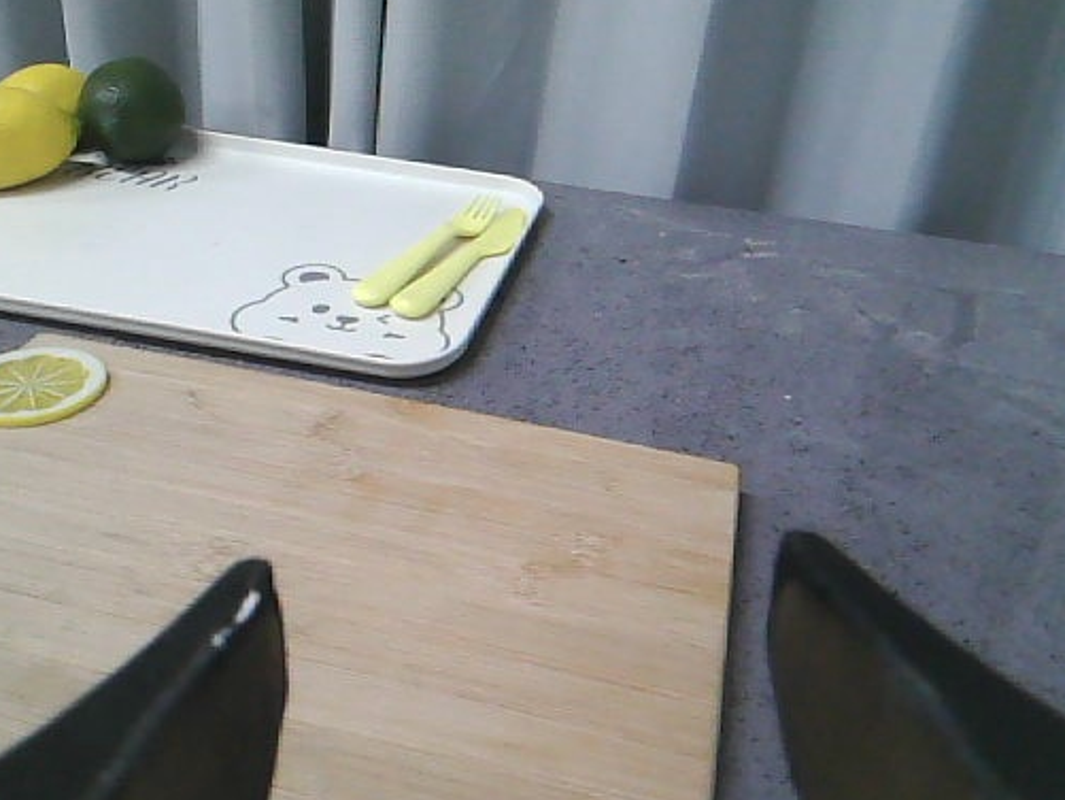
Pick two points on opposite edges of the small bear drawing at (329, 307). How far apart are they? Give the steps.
Actual span ≈ 10.0 cm
Endpoints: (267, 295), (444, 331)
Apparent span = √((444 − 267)² + (331 − 295)²) = 181 px
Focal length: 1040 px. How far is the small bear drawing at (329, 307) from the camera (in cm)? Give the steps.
Depth = focal length × actual span / apparent span = 1040 × 10.0 / 181 = 57.5 cm
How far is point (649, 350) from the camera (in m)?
0.55
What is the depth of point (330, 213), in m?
0.67
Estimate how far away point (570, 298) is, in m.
0.60
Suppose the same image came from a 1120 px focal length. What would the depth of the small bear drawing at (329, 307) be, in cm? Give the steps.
Depth = focal length × actual span / apparent span = 1120 × 10.0 / 181 = 61.9 cm
